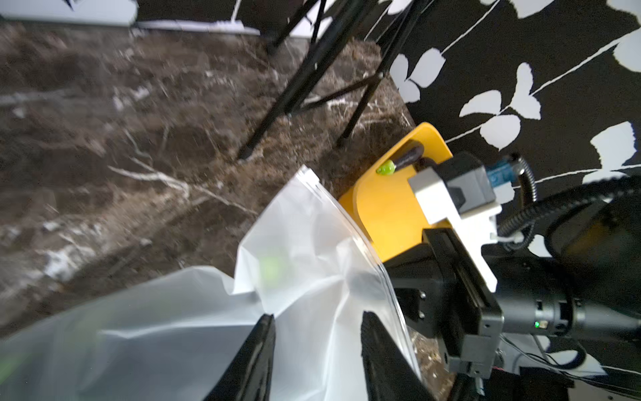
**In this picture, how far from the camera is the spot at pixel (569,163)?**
0.491 meters.

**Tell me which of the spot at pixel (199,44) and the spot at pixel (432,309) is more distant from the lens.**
The spot at pixel (199,44).

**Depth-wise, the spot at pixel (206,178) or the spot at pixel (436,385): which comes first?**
The spot at pixel (206,178).

